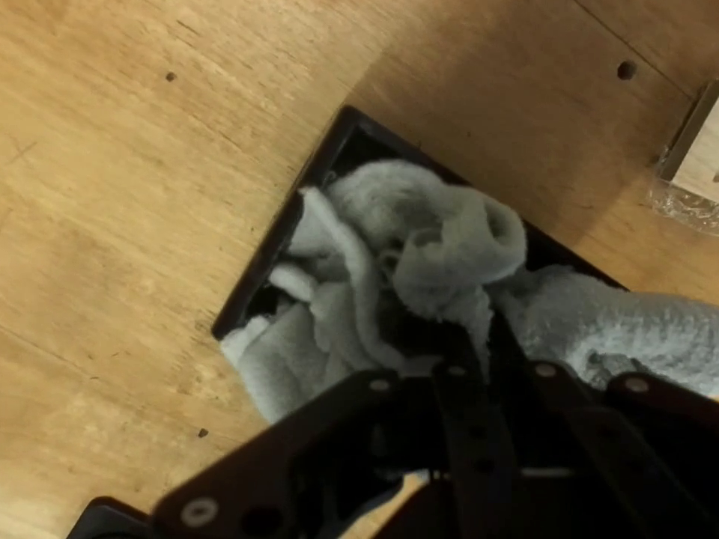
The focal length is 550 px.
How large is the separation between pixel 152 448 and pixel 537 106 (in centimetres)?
28.9

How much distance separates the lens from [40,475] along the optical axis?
330 millimetres

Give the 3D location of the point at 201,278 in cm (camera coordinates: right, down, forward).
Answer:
(-8.5, 0.5, 29.8)

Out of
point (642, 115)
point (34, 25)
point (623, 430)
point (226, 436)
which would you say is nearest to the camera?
point (623, 430)

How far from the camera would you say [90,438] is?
32.4 centimetres

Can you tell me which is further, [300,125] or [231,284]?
[231,284]

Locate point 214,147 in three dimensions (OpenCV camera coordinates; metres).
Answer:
(-0.073, -0.062, 0.278)

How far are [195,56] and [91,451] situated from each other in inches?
9.16

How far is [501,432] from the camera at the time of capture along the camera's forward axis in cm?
9.7

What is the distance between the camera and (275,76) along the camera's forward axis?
0.882ft

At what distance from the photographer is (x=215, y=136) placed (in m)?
0.276

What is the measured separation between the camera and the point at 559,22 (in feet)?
0.873

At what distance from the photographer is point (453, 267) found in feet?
0.502

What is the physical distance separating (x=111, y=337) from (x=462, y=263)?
0.752ft

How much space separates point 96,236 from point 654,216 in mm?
298

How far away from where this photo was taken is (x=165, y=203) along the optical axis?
28.5 cm

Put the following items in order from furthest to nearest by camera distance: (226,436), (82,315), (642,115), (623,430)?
1. (226,436)
2. (82,315)
3. (642,115)
4. (623,430)

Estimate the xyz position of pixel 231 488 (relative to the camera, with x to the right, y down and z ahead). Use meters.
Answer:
(-0.021, 0.036, 0.089)

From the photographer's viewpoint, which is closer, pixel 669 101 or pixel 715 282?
pixel 669 101

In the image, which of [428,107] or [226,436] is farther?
[226,436]

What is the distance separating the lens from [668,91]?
0.910 feet

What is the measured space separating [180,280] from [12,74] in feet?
0.408

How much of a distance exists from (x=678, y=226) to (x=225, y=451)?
290 mm
